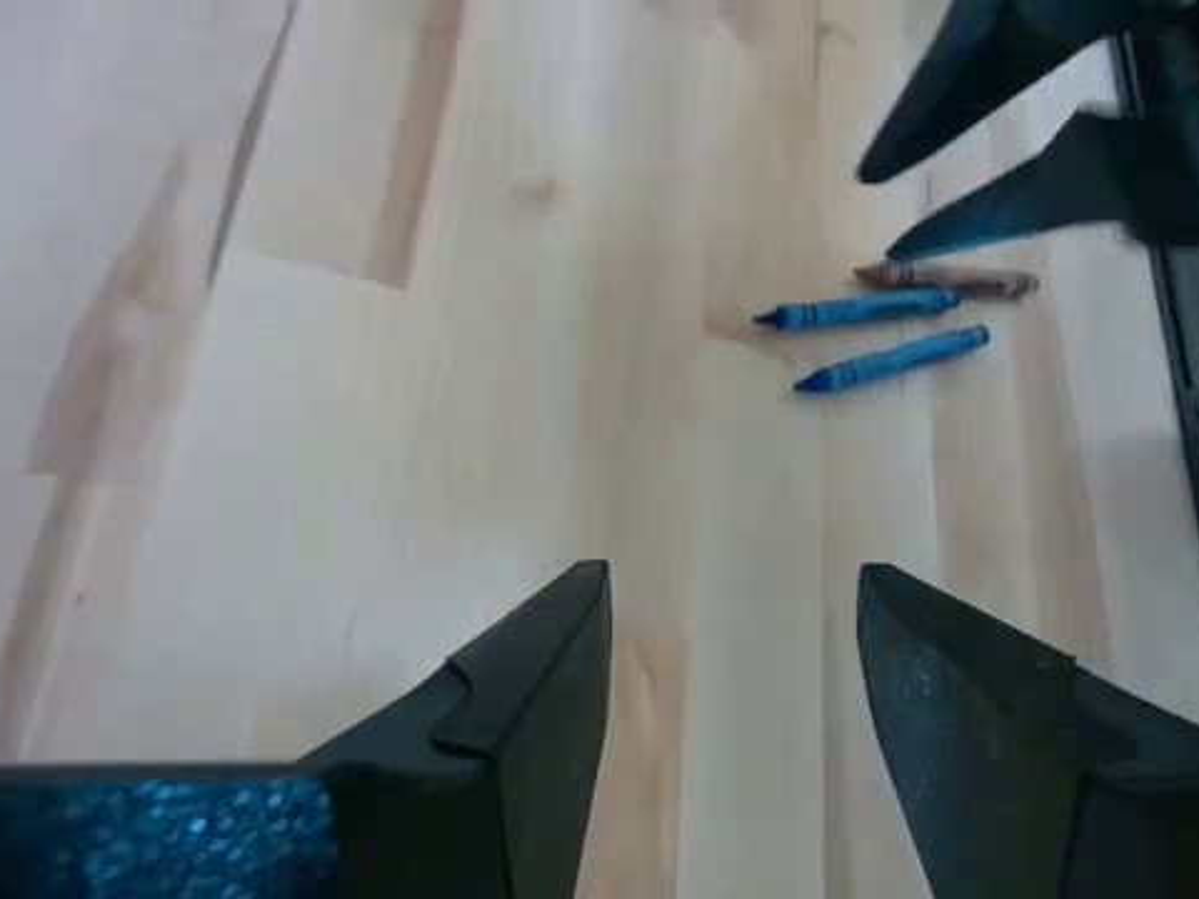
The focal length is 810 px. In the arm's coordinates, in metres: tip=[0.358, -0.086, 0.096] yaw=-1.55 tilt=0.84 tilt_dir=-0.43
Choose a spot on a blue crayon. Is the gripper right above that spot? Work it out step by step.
Blue crayon: pixel (875, 365)
Spot straight below the gripper: (523, 680)
Offset right in the picture ≈ 0.112 m
Offset up in the picture ≈ 0.109 m
Picture right, in the arm's axes = (cos(yaw), sin(yaw)) = (cos(-1.55), sin(-1.55)) = (0.021, -1.000)
Picture up, in the arm's axes = (-sin(yaw), cos(yaw)) = (1.000, 0.021)
Move = offset right * picture right + offset up * picture up = 0.112 * (0.021, -1.000) + 0.109 * (1.000, 0.021) = (0.111, -0.110) m
New position = tip + move = (0.358, -0.086) + (0.111, -0.110) = (0.469, -0.196) m
Distance to move = sqrt(0.111^2 + (-0.110)^2) = 0.156 m
Lined up (within 0.02 m)? 0.156 >= 0.02, so no
